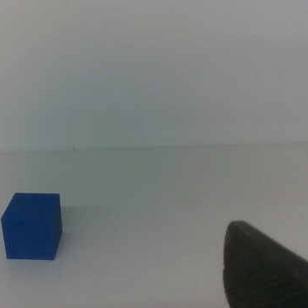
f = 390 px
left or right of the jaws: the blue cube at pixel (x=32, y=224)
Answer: Left
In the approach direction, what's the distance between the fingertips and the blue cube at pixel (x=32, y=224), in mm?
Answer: 232 mm
